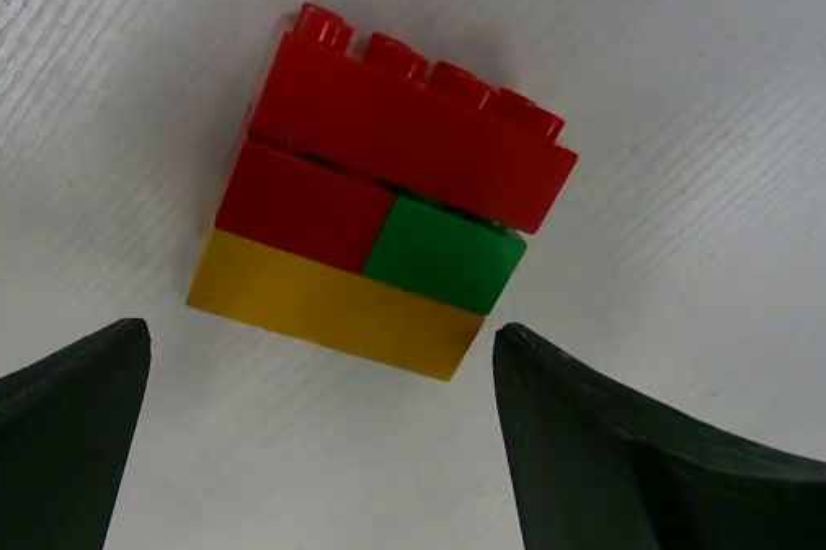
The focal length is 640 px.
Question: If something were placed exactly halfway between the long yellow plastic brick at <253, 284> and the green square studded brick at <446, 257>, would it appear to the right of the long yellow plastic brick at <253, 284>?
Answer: Yes

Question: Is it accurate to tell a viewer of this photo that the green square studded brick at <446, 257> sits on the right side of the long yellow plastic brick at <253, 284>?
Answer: Yes

